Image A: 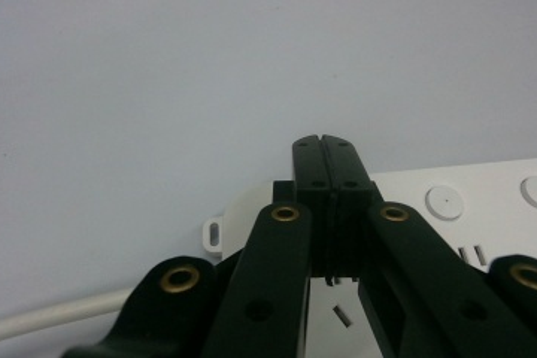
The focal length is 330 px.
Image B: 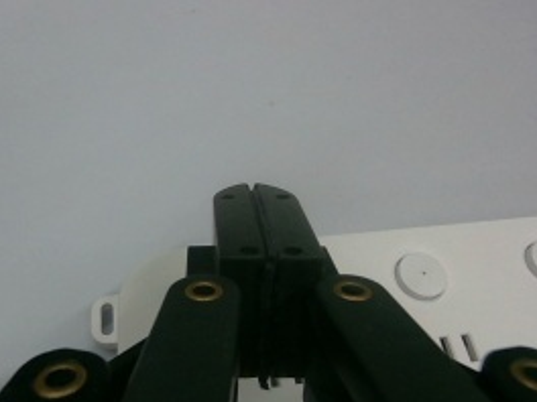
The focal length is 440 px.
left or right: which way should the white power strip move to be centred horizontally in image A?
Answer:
left
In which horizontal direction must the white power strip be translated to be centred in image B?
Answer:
left
